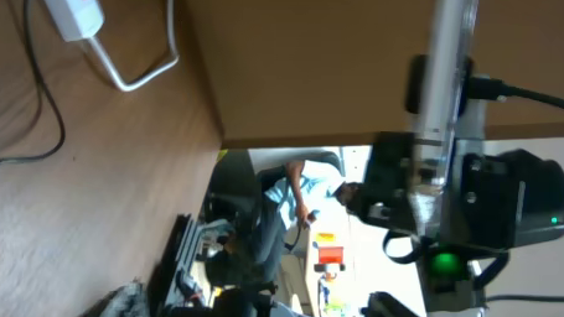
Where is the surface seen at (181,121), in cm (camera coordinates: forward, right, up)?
(73.3, -18.5, 6.7)

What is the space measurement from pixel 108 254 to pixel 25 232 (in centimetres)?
13.4

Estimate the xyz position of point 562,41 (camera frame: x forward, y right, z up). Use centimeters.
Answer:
(77.9, 52.4, 21.9)

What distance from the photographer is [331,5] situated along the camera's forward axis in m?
0.78

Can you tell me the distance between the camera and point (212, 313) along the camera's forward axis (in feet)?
1.72

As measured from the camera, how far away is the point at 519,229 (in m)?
0.32

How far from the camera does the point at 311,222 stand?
291.2 cm

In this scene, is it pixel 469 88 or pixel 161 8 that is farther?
pixel 161 8

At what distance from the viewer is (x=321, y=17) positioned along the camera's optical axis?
31.27 inches

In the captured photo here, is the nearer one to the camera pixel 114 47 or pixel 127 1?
pixel 114 47

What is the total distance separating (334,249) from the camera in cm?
299.0

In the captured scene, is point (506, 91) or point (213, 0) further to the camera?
point (213, 0)

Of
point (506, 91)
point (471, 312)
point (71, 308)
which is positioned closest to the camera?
point (506, 91)

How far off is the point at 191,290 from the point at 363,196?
411mm

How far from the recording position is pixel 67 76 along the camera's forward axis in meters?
0.43

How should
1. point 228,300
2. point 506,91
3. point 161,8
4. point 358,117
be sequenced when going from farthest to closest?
point 358,117, point 161,8, point 228,300, point 506,91

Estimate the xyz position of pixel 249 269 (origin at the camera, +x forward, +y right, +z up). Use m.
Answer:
(2.172, -0.178, -0.604)

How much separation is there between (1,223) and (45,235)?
0.169ft

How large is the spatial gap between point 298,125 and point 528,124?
490mm

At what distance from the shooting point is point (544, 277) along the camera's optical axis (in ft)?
11.18

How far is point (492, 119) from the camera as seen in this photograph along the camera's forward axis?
2.888ft

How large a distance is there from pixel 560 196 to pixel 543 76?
0.62 m

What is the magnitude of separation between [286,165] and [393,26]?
202.8 cm
